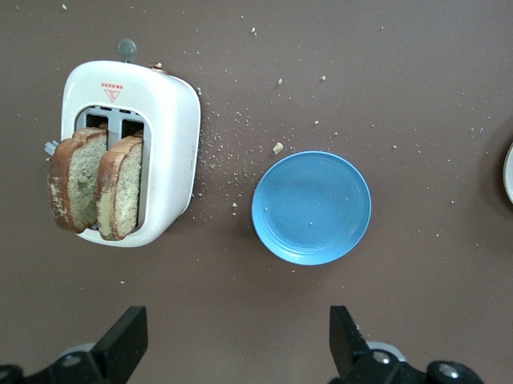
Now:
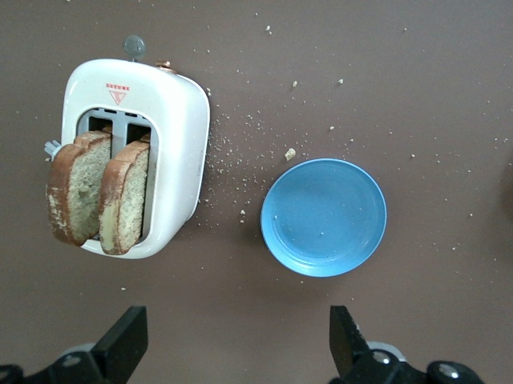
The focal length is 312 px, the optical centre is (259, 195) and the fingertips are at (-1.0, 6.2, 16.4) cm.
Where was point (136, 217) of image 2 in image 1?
[132, 207]
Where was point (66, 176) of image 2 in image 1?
[66, 167]
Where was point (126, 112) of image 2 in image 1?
[120, 109]
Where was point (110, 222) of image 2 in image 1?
[107, 208]
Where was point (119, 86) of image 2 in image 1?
[113, 85]
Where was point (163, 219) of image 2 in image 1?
[157, 209]
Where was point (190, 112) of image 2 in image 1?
[181, 109]
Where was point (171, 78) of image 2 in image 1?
[163, 77]
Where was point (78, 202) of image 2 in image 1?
[77, 192]
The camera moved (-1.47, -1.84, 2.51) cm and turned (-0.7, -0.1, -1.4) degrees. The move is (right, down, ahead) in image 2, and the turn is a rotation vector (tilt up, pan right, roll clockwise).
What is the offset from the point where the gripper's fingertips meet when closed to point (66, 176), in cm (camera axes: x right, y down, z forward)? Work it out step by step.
In image 1: (66, 167)
Lens distortion: small
Corrected for the turn = (66, 167) rotated by (0.7, 0.1, 1.4) degrees = (67, 158)
Disparity in y = 158 - 176 = -18 px
Pixels from centre = 158 - 195 = -37 px
Depth = (focal length * move down - pixels from centre * move ahead) / disparity = (312 * (-1.84) - (-37) * 2.51) / (-18) = (-574.08 - (-92.87)) / (-18) = -481.21 / (-18) = 26.7 cm
Right of the camera ~ -16.7 cm
Down from the camera ~ -1.6 cm
From the fingertips = (right, down, depth) - fingertips = (-16.7, -1.6, 26.7) - (-1.0, 6.2, 16.4) = (-15.7, -7.8, 10.3) cm
Between the fingers? no
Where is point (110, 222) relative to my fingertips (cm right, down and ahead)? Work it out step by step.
In image 1: (107, 208)
Lens distortion: small
Corrected for the turn = (107, 208) rotated by (0.7, 0.1, 1.4) degrees = (108, 200)
Disparity in y = 200 - 222 = -22 px
Pixels from centre = 200 - 195 = 5 px
Depth = (focal length * move down - pixels from centre * move ahead) / disparity = (312 * (-1.84) - 5 * 2.51) / (-22) = (-574.08 - 12.55) / (-22) = -586.63 / (-22) = 26.7 cm
Right of the camera = (x - centre x) * depth / focal length = (110 - 259) * 26.7 / 312 = -12.8 cm
Down from the camera = (y - centre y) * depth / focal length = (222 - 195) * 26.7 / 312 = 2.3 cm
From the fingertips = (right, down, depth) - fingertips = (-12.8, 2.3, 26.7) - (-1.0, 6.2, 16.4) = (-11.8, -3.9, 10.3) cm
Between the fingers? no
